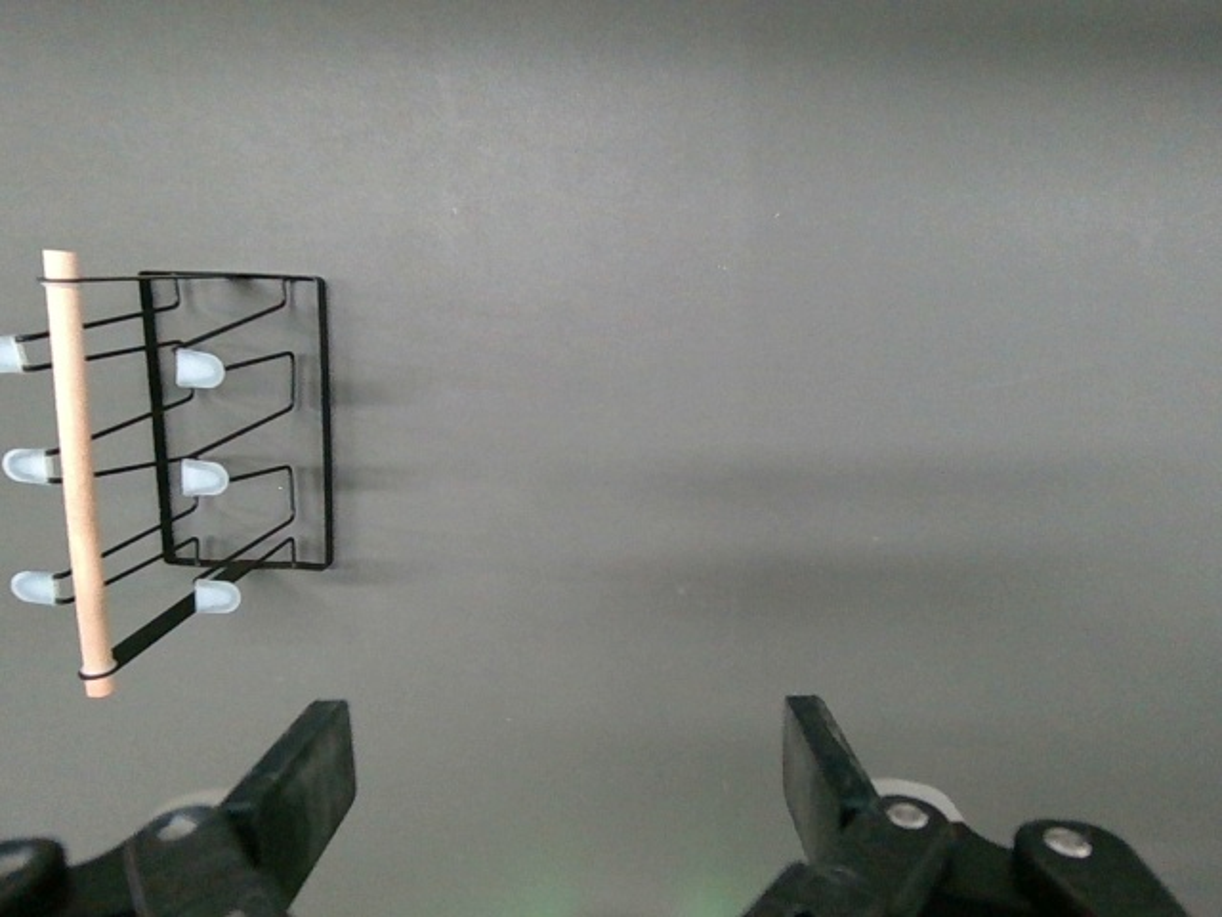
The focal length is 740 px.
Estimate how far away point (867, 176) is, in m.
0.517
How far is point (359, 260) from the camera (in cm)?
53.5
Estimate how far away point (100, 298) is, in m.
0.544
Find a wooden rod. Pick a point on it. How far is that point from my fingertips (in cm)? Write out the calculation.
Where the fingertips would meet: at (570, 746), depth ≈ 16.4 cm
Wooden rod: at (79, 478), depth ≈ 39.8 cm
Forward = object depth − fingertip depth = 39.8 − 16.4 = 23.4 cm
Right of the fingertips ≈ -28.1 cm
Down from the fingertips ≈ -5.6 cm
Straight-line distance = √(forward² + right² + down²) = √(23.4² + (-28.1)² + (-5.6)²) = 37.0 cm
